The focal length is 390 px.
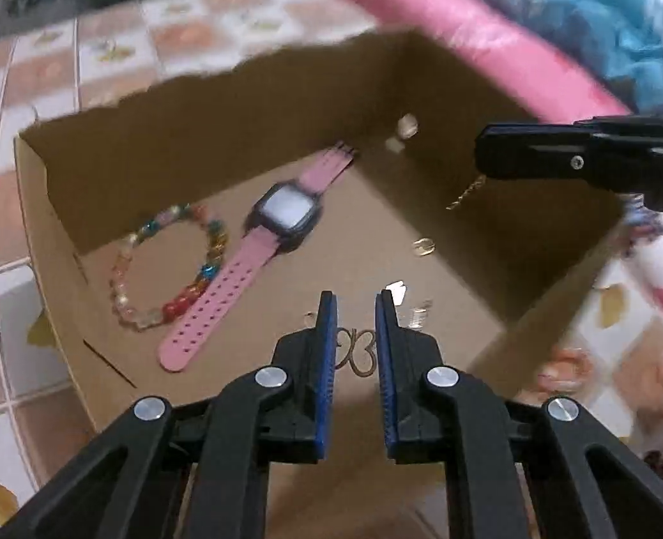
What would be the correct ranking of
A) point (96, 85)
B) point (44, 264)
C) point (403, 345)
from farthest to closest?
1. point (96, 85)
2. point (44, 264)
3. point (403, 345)

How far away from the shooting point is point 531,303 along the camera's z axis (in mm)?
290

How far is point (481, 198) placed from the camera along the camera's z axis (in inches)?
12.27

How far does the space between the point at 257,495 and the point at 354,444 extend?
6.87 inches

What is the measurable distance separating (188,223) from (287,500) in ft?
0.634

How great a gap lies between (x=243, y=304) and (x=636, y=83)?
0.711 meters

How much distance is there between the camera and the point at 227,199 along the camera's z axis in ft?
0.928

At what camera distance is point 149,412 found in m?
0.070

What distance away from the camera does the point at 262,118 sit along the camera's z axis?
0.253 m

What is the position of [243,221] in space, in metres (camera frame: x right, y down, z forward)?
(-0.064, -0.034, 0.277)

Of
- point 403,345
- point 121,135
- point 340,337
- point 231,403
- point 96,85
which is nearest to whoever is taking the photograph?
point 231,403

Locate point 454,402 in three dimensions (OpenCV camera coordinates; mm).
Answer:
(24, 27, 73)

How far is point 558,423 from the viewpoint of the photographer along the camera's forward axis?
6.4cm

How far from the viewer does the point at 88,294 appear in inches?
7.46

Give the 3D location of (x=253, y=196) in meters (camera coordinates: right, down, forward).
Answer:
(-0.059, -0.054, 0.289)

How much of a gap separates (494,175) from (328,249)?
15.8 cm

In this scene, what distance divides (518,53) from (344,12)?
0.271 meters

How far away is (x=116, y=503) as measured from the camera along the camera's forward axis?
0.049 metres

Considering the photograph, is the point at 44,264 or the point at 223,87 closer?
the point at 44,264

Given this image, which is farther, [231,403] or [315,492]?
[315,492]

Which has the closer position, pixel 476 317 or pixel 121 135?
pixel 121 135

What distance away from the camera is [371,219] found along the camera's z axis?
0.989 feet
